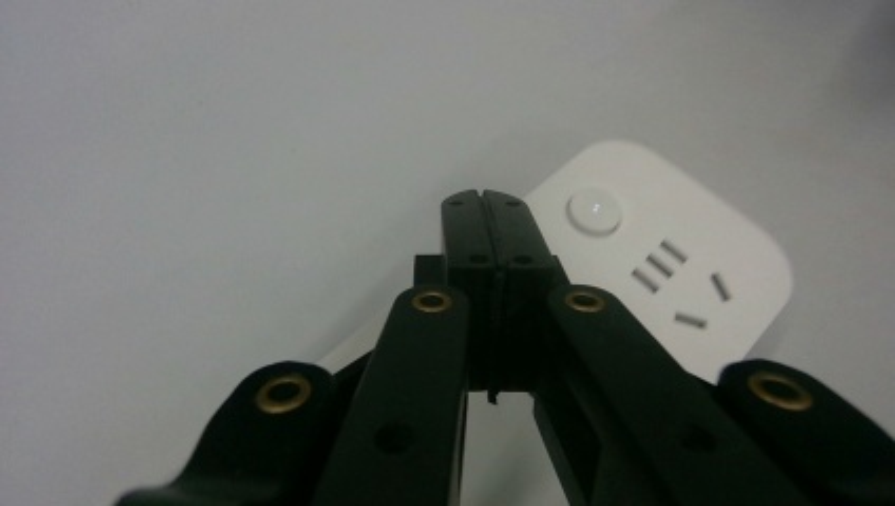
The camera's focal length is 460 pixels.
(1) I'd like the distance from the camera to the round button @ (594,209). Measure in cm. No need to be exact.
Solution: Maybe 13 centimetres.
